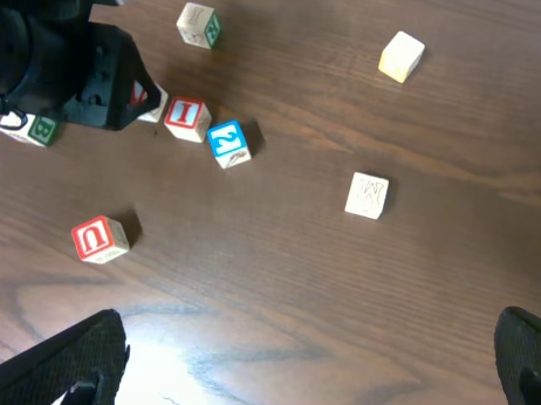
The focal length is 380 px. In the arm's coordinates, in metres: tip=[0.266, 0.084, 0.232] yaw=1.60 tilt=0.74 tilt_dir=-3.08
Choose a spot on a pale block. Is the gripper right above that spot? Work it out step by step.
Pale block: pixel (367, 199)
Where the gripper would land: (314, 324)
Offset right in the picture ≈ 0.046 m
Offset up in the picture ≈ 0.102 m
Picture right, in the arm's axes = (cos(yaw), sin(yaw)) = (cos(1.60), sin(1.60)) = (-0.029, 1.000)
Picture up, in the arm's axes = (-sin(yaw), cos(yaw)) = (-1.000, -0.029)
Move = offset right × picture right + offset up × picture up = 0.046 × (-0.029, 1.000) + 0.102 × (-1.000, -0.029) = (-0.103, 0.043) m
New position = tip + move = (0.266, 0.084) + (-0.103, 0.043) = (0.163, 0.127) m
Length of the move = √((-0.103)² + 0.043²) = 0.112 m
Lined up (within 0.02 m)? 0.112 ≥ 0.02, so no
